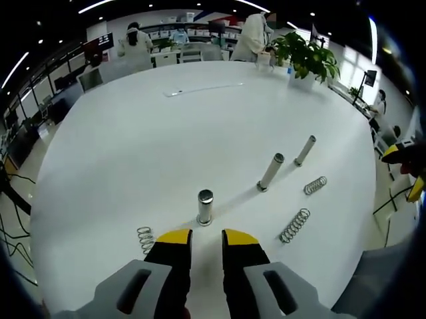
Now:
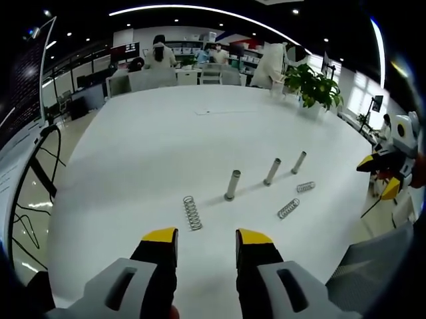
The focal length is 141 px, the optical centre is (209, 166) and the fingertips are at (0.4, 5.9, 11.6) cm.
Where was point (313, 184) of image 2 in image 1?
[323, 180]
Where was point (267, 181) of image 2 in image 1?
[264, 185]
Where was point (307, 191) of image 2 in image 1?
[317, 191]
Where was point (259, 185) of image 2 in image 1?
[252, 191]
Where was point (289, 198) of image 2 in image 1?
[295, 207]
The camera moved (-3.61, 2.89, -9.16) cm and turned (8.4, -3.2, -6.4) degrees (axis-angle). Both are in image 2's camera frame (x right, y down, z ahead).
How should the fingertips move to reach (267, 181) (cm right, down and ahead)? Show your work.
Match in image 1: (264, 185)
Lens distortion: small
Without the rotation = (264, 185) rotated by (-8.4, 3.2, 6.4) degrees = (272, 214)
Disparity in y = 214 − 181 = 33 px
Pixels from centre = 214 − 166 = 48 px
Depth = (focal length × move down − pixels from centre × move ahead) / disparity = (141 × 2.89 − 48 × (-9.16)) / 33 = (407.49 − (-439.68)) / 33 = 847.17 / 33 = 25.7 cm
Right of the camera ≈ 11.4 cm
Down from the camera ≈ 3.1 cm
Offset = (right, down, depth) − fingertips = (11.4, 3.1, 25.7) − (0.4, 5.9, 11.6) = (11.0, -2.8, 14.1) cm
Between the fingers? no
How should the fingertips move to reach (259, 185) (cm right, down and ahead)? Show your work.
Match in image 1: (252, 191)
Lens distortion: small
Without the rotation = (252, 191) rotated by (-8.4, 3.2, 6.4) degrees = (258, 219)
Disparity in y = 219 − 185 = 34 px
Pixels from centre = 219 − 166 = 53 px
Depth = (focal length × move down − pixels from centre × move ahead) / disparity = (141 × 2.89 − 53 × (-9.16)) / 34 = (407.49 − (-485.48)) / 34 = 892.97 / 34 = 26.3 cm
Right of the camera ≈ 9.7 cm
Down from the camera ≈ 3.8 cm
Offset = (right, down, depth) − fingertips = (9.7, 3.8, 26.3) − (0.4, 5.9, 11.6) = (9.3, -2.1, 14.7) cm
Between the fingers? no
